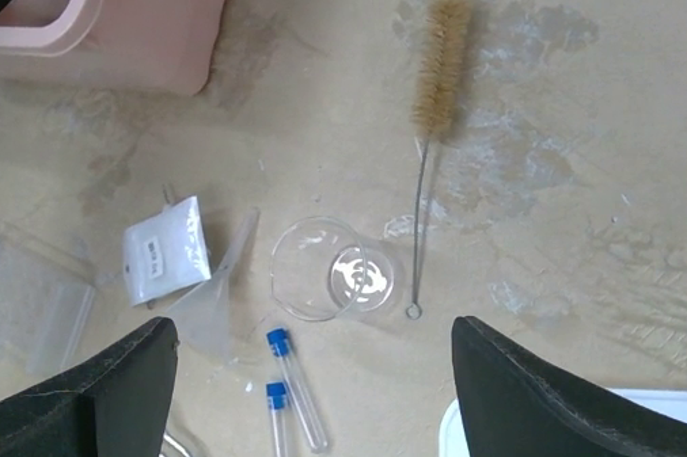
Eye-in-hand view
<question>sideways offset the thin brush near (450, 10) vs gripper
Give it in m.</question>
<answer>0.081 meters to the right</answer>
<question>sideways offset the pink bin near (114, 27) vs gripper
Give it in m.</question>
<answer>0.116 meters to the left</answer>
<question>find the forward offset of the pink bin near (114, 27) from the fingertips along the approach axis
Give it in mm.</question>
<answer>236 millimeters</answer>
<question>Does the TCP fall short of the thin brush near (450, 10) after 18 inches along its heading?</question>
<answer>no</answer>
